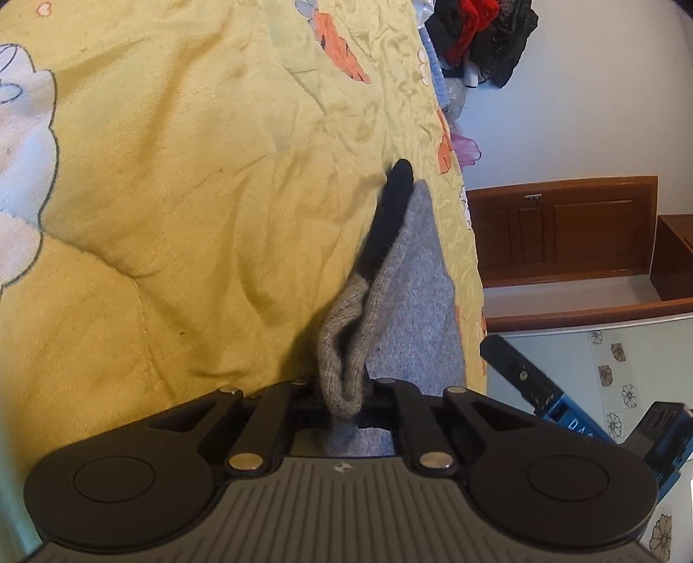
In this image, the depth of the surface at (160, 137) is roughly 3.0 in.
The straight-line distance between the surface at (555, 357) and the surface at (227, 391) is 63.5 in.
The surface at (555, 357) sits 50.6 in from the camera.
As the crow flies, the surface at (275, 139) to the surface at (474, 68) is 73.0 in.
